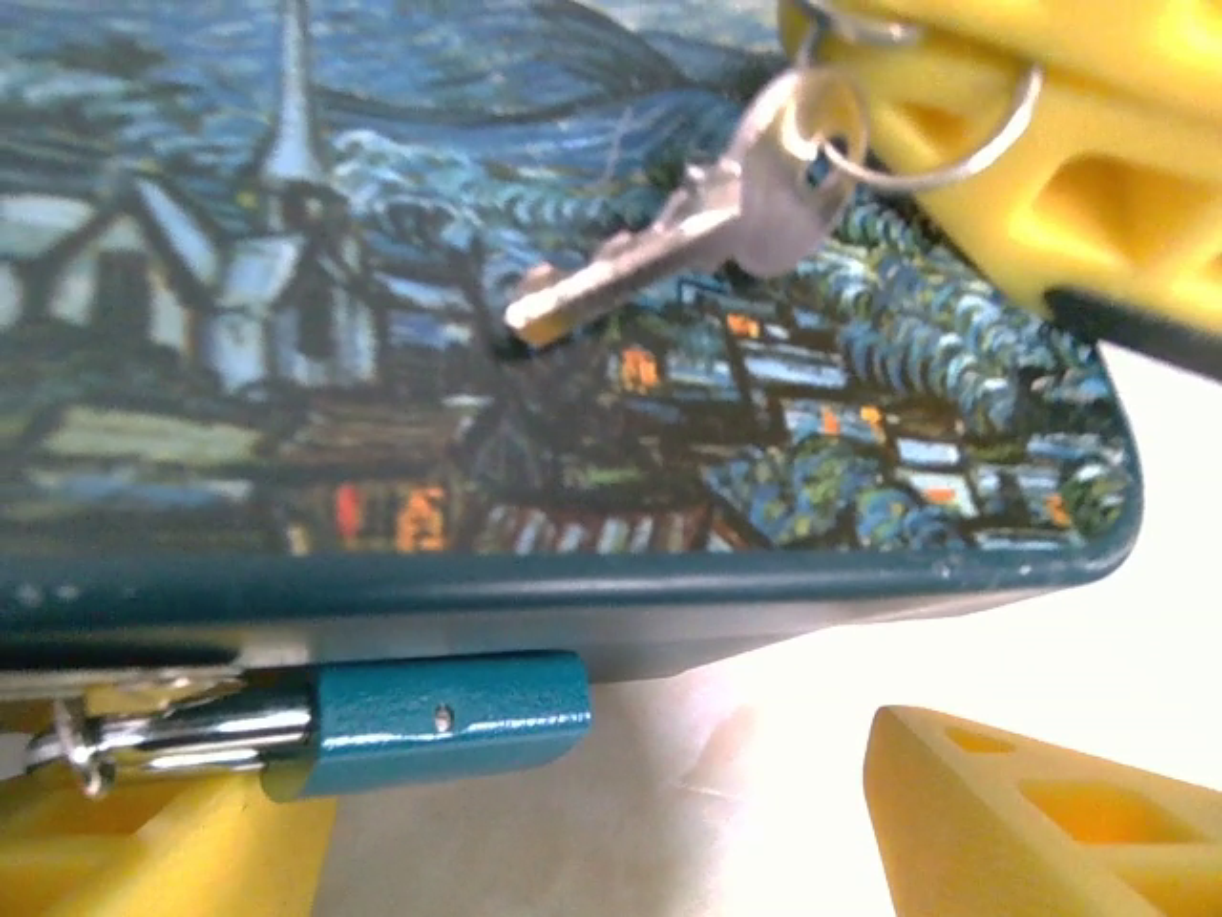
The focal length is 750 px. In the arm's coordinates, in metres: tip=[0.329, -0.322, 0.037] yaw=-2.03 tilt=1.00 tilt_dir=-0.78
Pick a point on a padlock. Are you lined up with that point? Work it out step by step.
Padlock: pixel (447, 717)
Spot straight below the gripper: (539, 754)
Offset right in the picture ≈ -0.026 m
Offset up in the picture ≈ -0.002 m
Picture right, in the arm's axes = (cos(yaw), sin(yaw)) = (cos(-2.03), sin(-2.03)) = (-0.443, -0.896)
Picture up, in the arm's axes = (-sin(yaw), cos(yaw)) = (0.896, -0.443)
Move = offset right × picture right + offset up × picture up = -0.026 × (-0.443, -0.896) + (-0.002) × (0.896, -0.443) = (0.010, 0.024) m
Target = tip + move = (0.329, -0.322) + (0.010, 0.024) = (0.339, -0.298) m
Distance to move = √(0.010² + 0.024²) = 0.026 m
Lined up (within 0.02 m)? 0.026 ≥ 0.02, so no
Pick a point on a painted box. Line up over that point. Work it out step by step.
Painted box: pixel (573, 478)
Spot straight below the gripper: (539, 754)
Offset right in the picture ≈ -0.026 m (measured parallel to the ground, though from here the point appears right of the landing spot)
Offset up in the picture ≈ 0.010 m
Picture right, in the arm's axes = (cos(yaw), sin(yaw)) = (cos(-2.03), sin(-2.03)) = (-0.443, -0.896)
Picture up, in the arm's axes = (-sin(yaw), cos(yaw)) = (0.896, -0.443)
Move = offset right × picture right + offset up × picture up = -0.026 × (-0.443, -0.896) + 0.010 × (0.896, -0.443) = (0.020, 0.019) m
Target = tip + move = (0.329, -0.322) + (0.020, 0.019) = (0.349, -0.303) m
Distance to move = √(0.020² + 0.019²) = 0.028 m
Lined up to begin with (within 0.02 m)? 0.028 ≥ 0.02, so no
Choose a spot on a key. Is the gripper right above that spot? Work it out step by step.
Key: pixel (669, 237)
Spot straight below the gripper: (539, 754)
Offset right in the picture ≈ -0.023 m (measured parallel to the ground, though from here the point appears right of the landing spot)
Offset up in the picture ≈ 0.026 m
Picture right, in the arm's axes = (cos(yaw), sin(yaw)) = (cos(-2.03), sin(-2.03)) = (-0.443, -0.896)
Picture up, in the arm's axes = (-sin(yaw), cos(yaw)) = (0.896, -0.443)
Move = offset right × picture right + offset up × picture up = -0.023 × (-0.443, -0.896) + 0.026 × (0.896, -0.443) = (0.033, 0.009) m
Target = tip + move = (0.329, -0.322) + (0.033, 0.009) = (0.362, -0.313) m
Distance to move = √(0.033² + 0.009²) = 0.034 m
Lined up (within 0.02 m)? 0.034 ≥ 0.02, so no
